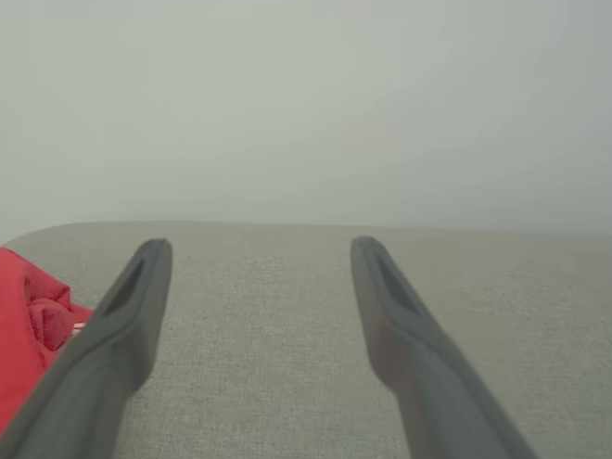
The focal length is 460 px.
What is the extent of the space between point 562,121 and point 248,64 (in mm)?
439

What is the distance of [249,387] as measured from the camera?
0.280 meters

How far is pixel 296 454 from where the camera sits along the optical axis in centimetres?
24.3

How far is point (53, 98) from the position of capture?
25.15 inches

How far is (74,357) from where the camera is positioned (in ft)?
0.239

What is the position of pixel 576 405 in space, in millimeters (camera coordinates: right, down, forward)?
(160, 104, 276)

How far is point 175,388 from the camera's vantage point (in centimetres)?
27.9

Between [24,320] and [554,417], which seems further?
[554,417]

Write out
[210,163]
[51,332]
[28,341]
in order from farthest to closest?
1. [210,163]
2. [51,332]
3. [28,341]

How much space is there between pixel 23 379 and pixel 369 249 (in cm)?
19.6

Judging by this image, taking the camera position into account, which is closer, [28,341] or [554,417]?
[28,341]

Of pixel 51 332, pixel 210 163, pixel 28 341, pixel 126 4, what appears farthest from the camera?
pixel 210 163

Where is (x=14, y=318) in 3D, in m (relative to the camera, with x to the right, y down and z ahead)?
(-0.157, 0.048, 0.234)

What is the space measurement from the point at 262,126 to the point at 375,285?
0.587 m

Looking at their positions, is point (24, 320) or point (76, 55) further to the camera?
point (76, 55)

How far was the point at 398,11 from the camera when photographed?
1.900 ft

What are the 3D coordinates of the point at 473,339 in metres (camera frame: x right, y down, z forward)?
(0.116, 0.077, 0.324)

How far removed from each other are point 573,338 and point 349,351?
0.160 metres

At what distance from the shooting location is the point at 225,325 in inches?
13.03

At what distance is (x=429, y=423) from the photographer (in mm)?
67

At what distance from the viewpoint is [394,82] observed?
619mm

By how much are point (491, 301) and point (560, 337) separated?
2.11 inches

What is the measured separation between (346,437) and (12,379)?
0.174m
